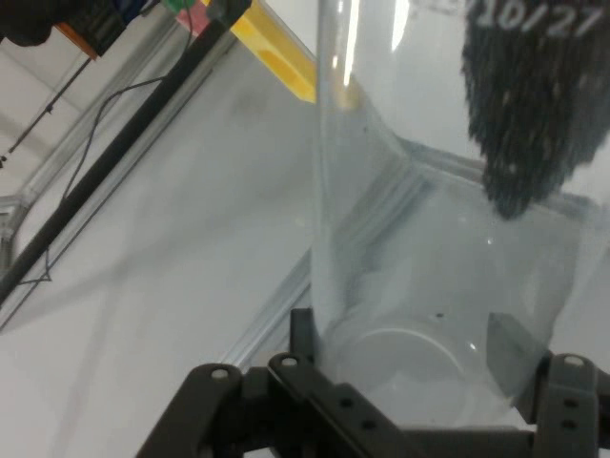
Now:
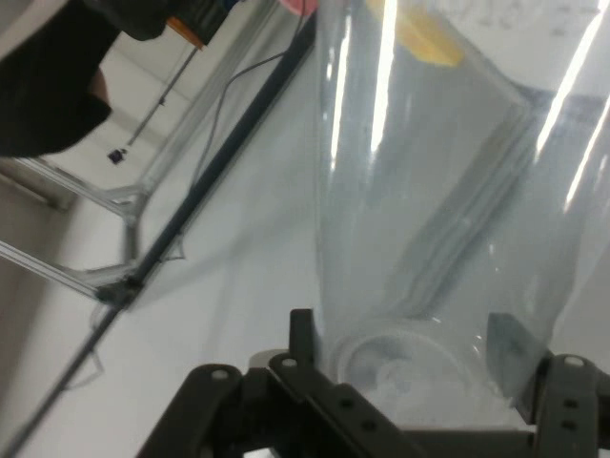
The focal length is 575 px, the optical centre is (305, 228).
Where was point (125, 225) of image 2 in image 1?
[1, 238]
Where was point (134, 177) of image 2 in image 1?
[14, 187]
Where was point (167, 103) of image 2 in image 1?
[54, 111]
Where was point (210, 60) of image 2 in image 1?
[104, 72]
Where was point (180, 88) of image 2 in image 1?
[70, 97]
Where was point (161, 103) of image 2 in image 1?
[48, 111]
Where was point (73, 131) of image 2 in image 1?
out of view
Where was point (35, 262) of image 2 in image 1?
out of view
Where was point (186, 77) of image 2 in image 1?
[78, 87]
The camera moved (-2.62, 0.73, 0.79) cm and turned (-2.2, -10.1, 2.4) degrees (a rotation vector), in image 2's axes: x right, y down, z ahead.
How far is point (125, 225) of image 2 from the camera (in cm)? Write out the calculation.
In image 1: (1, 238)
Lens distortion: small
Without the rotation = (1, 238) rotated by (2.2, 10.1, -2.4) degrees = (121, 226)
Parallax in x = 121 − 125 = -4 px, too small to triangulate
Depth ≈ 464.3 cm
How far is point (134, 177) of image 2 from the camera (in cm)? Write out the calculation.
In image 1: (14, 187)
Lens distortion: small
Without the rotation = (14, 187) rotated by (2.2, 10.1, -2.4) degrees = (130, 178)
Parallax in x = 130 − 134 = -4 px, too small to triangulate
Depth ≈ 538.6 cm
